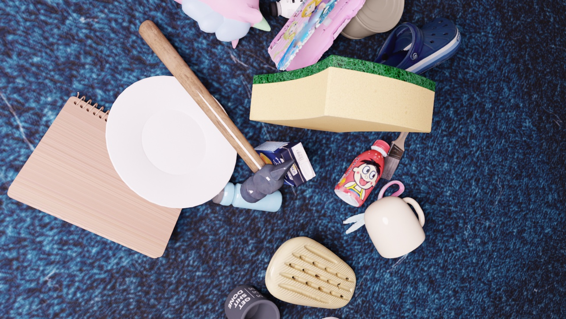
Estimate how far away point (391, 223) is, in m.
0.750
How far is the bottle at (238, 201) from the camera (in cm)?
69.5
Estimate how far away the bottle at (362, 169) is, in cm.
79.6
